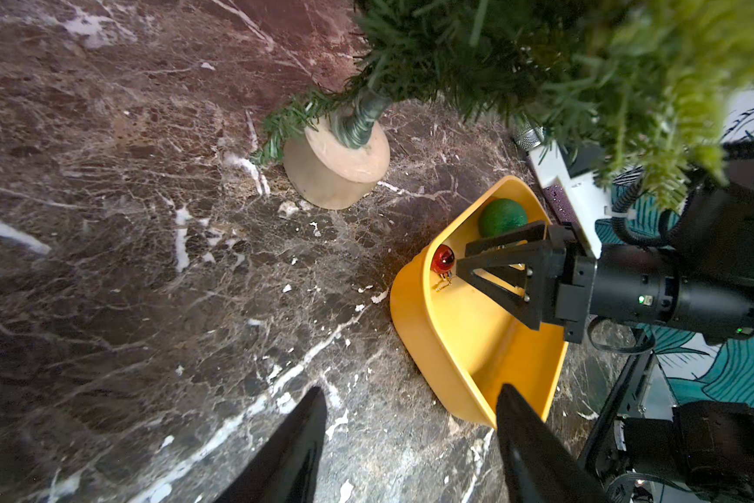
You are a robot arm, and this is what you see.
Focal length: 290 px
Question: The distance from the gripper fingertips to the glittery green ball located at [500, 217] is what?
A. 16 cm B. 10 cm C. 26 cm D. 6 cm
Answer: C. 26 cm

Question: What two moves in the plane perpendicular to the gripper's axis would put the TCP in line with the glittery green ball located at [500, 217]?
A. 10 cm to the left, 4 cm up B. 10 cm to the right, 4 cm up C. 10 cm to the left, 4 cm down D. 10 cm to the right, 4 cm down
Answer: D. 10 cm to the right, 4 cm down

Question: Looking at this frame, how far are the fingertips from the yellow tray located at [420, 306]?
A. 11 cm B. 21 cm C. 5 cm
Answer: A. 11 cm

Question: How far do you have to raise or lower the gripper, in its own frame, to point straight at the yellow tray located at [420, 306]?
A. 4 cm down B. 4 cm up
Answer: A. 4 cm down

